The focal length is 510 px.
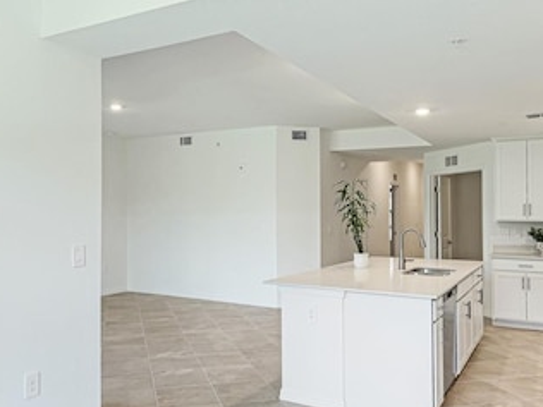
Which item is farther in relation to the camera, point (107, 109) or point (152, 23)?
point (107, 109)

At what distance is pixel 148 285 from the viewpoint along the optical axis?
823 centimetres

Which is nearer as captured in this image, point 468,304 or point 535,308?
point 468,304

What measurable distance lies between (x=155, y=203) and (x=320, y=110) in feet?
10.9

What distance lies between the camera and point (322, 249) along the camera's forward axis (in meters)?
7.48

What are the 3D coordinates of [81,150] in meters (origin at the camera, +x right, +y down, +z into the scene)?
(-1.11, -0.31, 2.97)

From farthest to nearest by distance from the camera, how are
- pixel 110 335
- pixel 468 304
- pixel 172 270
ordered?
pixel 172 270 > pixel 110 335 > pixel 468 304

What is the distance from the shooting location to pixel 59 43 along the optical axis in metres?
2.86

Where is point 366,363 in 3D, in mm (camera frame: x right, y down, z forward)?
(631, 1069, 3444)

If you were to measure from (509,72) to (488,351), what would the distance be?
279cm

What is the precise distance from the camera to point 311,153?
7.41 m

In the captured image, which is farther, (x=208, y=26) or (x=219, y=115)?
(x=219, y=115)

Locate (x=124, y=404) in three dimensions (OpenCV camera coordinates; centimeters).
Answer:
(-105, 143, 358)

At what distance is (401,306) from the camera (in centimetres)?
333

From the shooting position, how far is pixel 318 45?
2.95 meters

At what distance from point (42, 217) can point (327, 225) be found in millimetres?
5302

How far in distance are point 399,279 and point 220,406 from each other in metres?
1.59

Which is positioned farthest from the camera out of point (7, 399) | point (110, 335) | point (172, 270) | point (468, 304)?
point (172, 270)

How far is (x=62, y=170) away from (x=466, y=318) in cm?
331

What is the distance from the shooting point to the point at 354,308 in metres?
3.50

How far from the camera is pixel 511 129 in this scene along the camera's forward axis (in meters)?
5.78

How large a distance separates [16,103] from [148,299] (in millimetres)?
5491

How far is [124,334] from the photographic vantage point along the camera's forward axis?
18.6ft
